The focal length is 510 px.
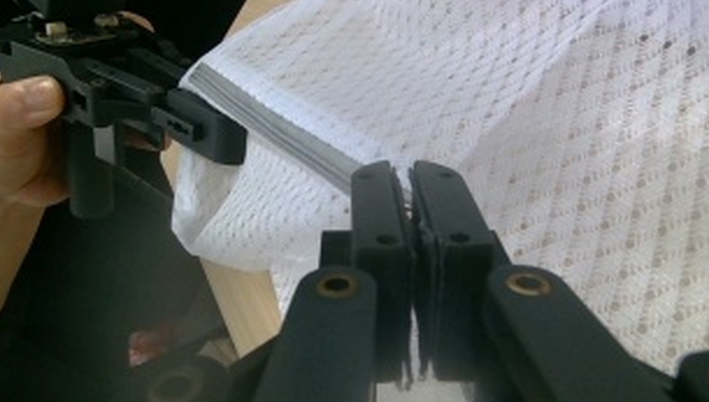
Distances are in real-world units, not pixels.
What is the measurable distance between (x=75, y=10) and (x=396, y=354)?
0.730ft

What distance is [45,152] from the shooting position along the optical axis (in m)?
0.258

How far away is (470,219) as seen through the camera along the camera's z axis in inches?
3.27

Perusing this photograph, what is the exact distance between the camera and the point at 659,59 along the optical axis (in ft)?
0.522

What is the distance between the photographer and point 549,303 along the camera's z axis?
65mm

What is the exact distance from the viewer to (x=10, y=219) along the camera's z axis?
0.965ft

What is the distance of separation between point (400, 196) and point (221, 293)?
0.253 metres

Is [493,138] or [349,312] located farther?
[493,138]

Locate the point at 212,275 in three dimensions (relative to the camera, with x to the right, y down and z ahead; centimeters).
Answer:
(-9.4, 4.9, 33.9)

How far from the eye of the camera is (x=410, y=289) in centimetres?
7.8

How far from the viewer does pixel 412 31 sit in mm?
219

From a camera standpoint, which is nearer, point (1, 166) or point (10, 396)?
point (1, 166)

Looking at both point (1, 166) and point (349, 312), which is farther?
point (1, 166)

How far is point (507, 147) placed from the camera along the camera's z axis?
0.574ft

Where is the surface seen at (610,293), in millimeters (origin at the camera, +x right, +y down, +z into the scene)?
(74, 27, 147)

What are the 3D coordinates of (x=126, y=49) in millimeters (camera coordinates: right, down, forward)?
(-108, -71, 235)

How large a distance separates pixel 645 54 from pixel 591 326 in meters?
0.138

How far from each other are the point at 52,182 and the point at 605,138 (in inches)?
10.79

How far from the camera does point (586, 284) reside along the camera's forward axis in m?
0.151

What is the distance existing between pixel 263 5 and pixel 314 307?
1.466 ft

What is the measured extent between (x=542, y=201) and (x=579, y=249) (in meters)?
0.020

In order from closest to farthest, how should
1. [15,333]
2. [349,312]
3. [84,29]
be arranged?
[349,312]
[84,29]
[15,333]

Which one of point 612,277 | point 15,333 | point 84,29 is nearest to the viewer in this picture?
point 612,277
